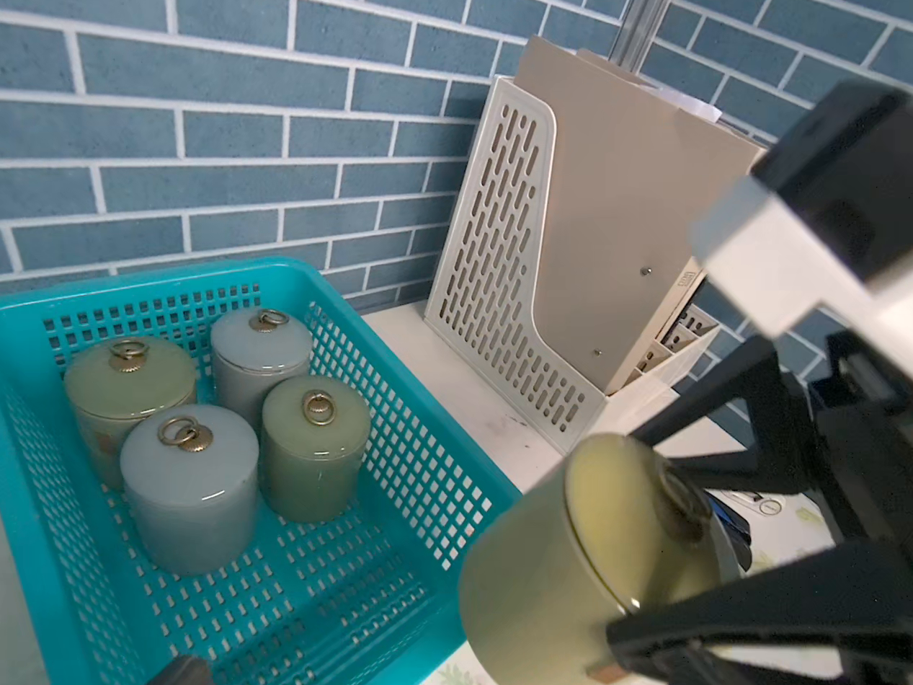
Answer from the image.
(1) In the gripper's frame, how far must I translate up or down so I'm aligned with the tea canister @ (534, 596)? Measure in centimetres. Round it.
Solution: 5cm down
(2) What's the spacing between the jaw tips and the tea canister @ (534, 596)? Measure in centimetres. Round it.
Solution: 8cm
